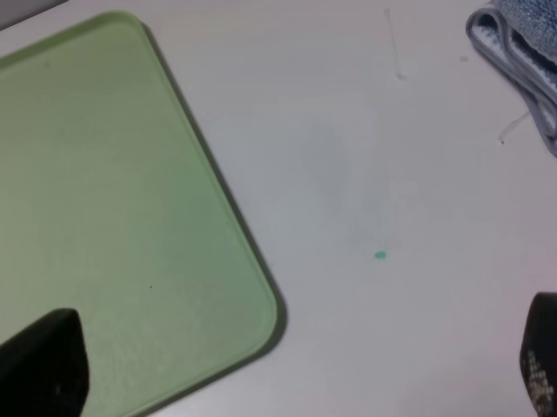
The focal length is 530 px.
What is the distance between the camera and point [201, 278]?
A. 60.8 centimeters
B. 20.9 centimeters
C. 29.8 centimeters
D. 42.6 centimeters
D. 42.6 centimeters
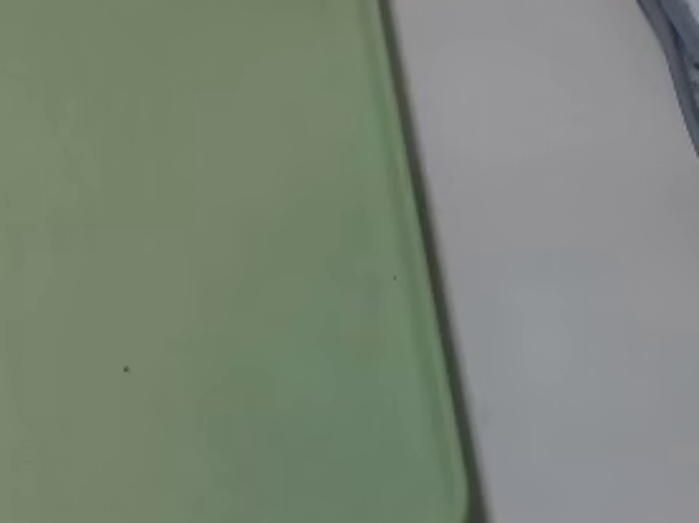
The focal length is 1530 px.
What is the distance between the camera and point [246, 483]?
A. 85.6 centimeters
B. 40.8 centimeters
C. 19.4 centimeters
B. 40.8 centimeters
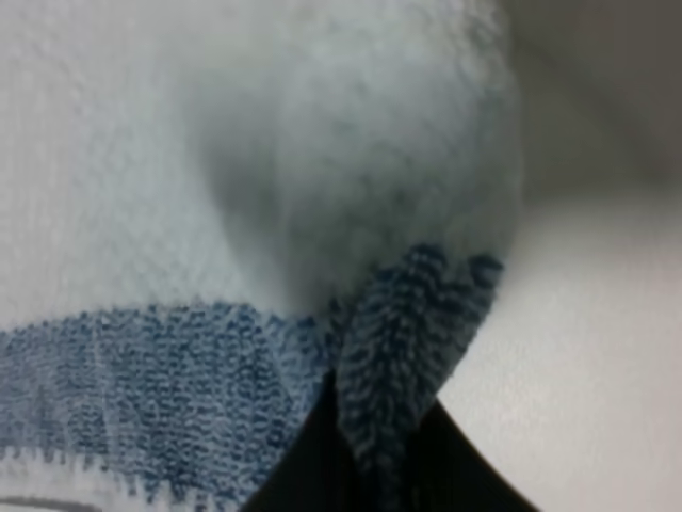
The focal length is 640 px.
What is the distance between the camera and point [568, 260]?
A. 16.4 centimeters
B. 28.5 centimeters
A. 16.4 centimeters
